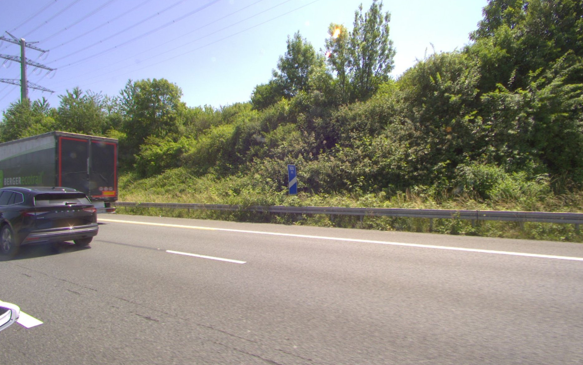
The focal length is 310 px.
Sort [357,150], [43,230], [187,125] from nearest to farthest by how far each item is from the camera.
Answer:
1. [43,230]
2. [357,150]
3. [187,125]

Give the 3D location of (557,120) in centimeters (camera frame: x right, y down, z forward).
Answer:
(1122, -252, 1297)

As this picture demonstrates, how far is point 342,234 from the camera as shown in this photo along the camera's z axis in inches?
413

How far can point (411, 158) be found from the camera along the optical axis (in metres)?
14.6

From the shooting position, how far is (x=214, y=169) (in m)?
24.1

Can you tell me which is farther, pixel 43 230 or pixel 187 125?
pixel 187 125

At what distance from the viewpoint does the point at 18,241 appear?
23.2 feet

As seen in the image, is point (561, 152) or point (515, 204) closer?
point (515, 204)

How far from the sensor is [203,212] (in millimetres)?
17064

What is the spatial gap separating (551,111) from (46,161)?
21.7 m

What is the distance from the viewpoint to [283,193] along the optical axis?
15689mm

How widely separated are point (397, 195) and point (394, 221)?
2.61 meters

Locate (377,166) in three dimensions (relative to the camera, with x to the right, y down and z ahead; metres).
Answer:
(4.40, -0.78, 15.64)

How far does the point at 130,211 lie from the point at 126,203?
1181 millimetres

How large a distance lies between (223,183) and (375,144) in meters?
10.5

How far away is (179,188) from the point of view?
22803 millimetres

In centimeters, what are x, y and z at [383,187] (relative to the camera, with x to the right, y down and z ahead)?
(450, 25, 1492)

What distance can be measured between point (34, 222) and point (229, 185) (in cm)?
1280

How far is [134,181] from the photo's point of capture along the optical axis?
27.7 metres

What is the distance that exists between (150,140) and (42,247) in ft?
84.0

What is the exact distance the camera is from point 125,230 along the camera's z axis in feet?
38.4

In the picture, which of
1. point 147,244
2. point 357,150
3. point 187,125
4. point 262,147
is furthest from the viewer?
point 187,125

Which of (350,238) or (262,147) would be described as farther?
(262,147)
